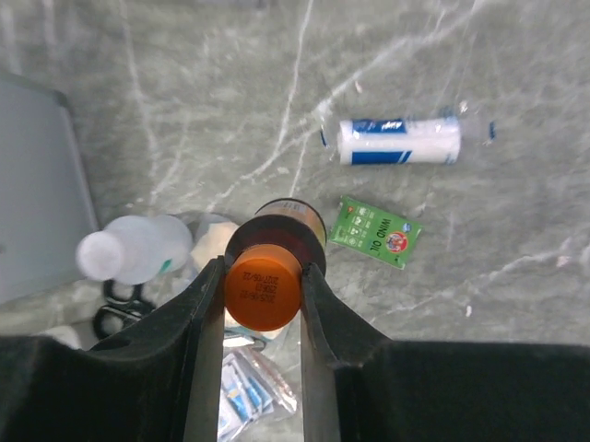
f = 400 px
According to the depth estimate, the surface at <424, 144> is 27.4 cm from the camera.
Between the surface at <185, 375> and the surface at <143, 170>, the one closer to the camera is the surface at <185, 375>.
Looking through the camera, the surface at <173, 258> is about 28.8 cm away.
